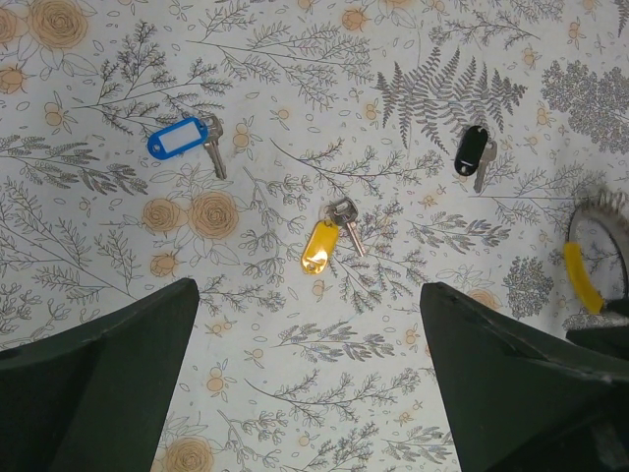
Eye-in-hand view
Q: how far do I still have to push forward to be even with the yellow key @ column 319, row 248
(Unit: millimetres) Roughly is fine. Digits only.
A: 123
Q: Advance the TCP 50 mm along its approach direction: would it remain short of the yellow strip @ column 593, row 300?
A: Yep
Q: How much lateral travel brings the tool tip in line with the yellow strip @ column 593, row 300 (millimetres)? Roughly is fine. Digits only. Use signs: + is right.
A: 287
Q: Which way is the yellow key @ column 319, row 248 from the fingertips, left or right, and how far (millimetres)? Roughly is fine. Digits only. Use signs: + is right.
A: 7
